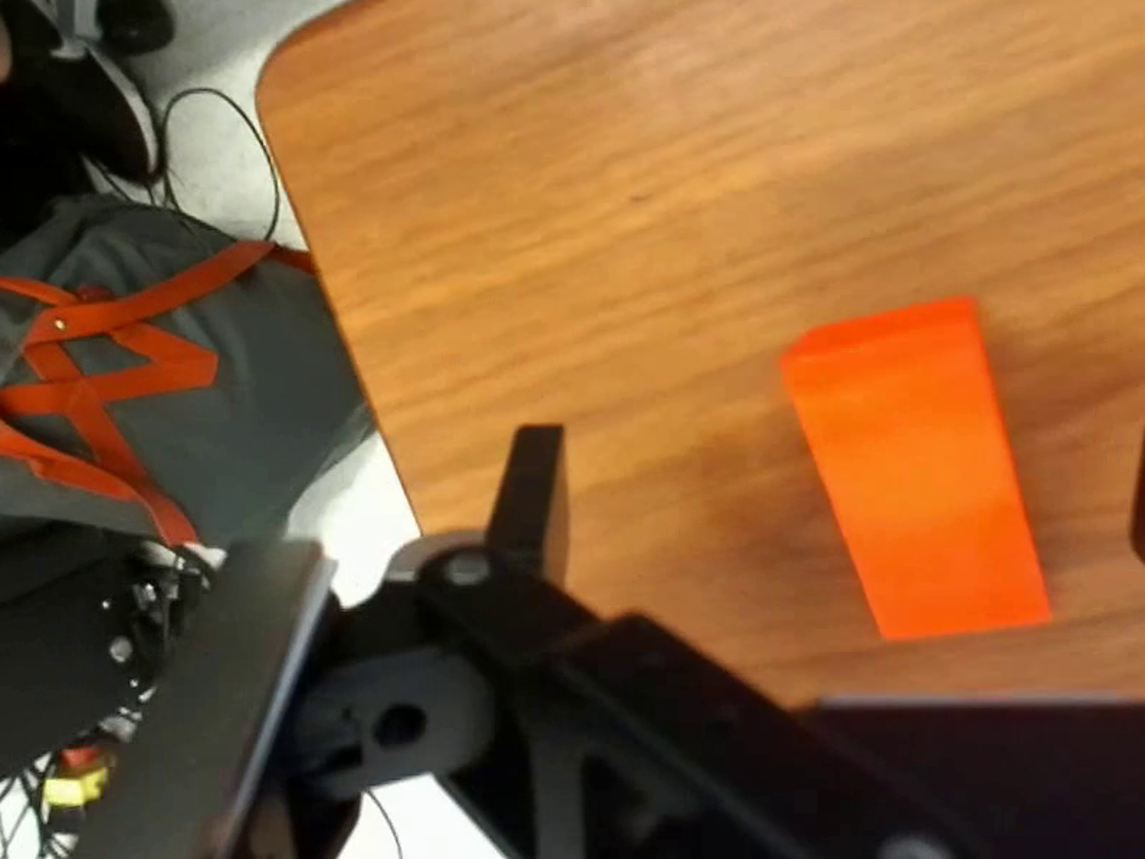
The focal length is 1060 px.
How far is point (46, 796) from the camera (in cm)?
129.0
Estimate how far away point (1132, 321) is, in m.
0.17
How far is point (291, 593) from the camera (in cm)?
10.6
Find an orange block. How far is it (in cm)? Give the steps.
Location: (886, 374)
Edge pixels: (830, 500), (1012, 454)
Apparent size = √((1012 − 830)² + (500 − 454)²) = 188 px
Physical size ≈ 3.0 cm
Distance from the camera = focal length × physical size / apparent size = 1060 × 3.0 / 188 = 16.9 cm
